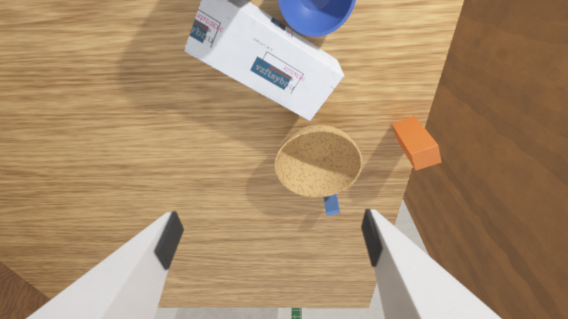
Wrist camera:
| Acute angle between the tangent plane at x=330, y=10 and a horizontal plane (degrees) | 45 degrees |
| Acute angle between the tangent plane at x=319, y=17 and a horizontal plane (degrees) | 45 degrees |
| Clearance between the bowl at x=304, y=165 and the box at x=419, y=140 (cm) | 6.1 cm |
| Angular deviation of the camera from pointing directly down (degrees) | 39 degrees |
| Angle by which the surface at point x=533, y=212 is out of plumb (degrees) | 0 degrees |
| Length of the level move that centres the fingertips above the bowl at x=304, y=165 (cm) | 14.7 cm |
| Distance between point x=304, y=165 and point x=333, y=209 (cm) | 9.5 cm |
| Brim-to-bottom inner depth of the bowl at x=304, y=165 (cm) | 5.8 cm |
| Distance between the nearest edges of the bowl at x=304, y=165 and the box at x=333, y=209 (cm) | 4.5 cm |
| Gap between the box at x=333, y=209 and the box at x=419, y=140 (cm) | 14.7 cm |
